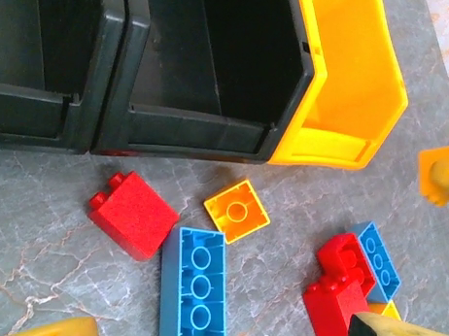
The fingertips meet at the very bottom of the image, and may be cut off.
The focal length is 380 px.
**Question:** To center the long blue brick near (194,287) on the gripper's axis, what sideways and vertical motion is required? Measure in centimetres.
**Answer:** The in-plane displacement from the gripper axis to the long blue brick near (194,287) amounts to 1.5 cm left and 7.2 cm down.

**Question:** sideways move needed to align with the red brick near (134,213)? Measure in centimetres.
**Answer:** Estimate: 4.7 cm left.

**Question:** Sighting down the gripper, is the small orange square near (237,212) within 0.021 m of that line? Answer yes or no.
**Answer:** no

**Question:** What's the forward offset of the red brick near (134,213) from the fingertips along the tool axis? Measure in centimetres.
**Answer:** Something like 10.9 cm.

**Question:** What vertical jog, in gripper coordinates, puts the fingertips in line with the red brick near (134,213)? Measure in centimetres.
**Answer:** The up/down offset of the red brick near (134,213) from the tool axis, in the end effector's frame, is 2.7 cm down.

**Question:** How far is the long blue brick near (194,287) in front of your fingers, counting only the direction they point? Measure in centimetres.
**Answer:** Close to 10.4 cm.

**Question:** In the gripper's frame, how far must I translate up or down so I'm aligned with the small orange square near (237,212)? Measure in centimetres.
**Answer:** In gripper coordinates, the vertical correction needed to align with the small orange square near (237,212) is 4.7 cm down.

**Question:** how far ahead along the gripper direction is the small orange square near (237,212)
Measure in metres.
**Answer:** The small orange square near (237,212) is 0.148 m ahead.

